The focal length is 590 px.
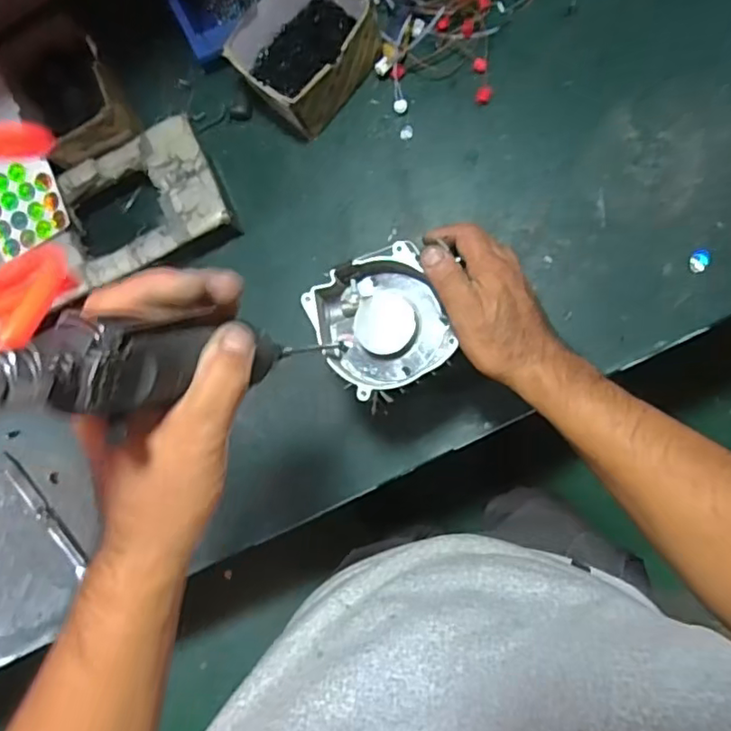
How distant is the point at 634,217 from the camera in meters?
0.668

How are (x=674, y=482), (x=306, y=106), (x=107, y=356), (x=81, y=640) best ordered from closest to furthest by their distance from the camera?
1. (x=107, y=356)
2. (x=81, y=640)
3. (x=674, y=482)
4. (x=306, y=106)

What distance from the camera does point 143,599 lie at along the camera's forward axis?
0.291m

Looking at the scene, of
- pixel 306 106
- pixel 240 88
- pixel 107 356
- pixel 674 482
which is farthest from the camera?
pixel 240 88

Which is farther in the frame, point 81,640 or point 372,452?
point 372,452

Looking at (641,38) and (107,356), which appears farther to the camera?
(641,38)

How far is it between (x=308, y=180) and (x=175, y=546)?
54.1 cm

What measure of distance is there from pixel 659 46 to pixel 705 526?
1.894 ft

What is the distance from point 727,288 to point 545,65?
326 millimetres

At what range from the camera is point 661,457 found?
1.220ft

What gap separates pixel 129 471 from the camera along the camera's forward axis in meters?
0.280

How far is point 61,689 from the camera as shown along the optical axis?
0.924 feet

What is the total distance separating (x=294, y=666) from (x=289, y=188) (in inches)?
22.24

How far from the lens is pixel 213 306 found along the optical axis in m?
0.302

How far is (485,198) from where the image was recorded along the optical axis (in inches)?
27.05

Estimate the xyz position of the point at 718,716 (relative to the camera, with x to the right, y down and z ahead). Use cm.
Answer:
(11.6, 11.6, 19.6)

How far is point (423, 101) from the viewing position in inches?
27.97

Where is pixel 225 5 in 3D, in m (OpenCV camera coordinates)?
(-0.177, -0.455, 0.751)

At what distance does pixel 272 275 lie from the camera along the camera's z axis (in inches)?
28.15

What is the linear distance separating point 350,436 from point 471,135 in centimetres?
38.2

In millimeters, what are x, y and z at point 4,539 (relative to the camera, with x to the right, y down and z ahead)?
(-477, 229, 783)

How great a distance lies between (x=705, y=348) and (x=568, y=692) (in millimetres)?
1252

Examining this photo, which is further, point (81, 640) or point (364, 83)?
point (364, 83)
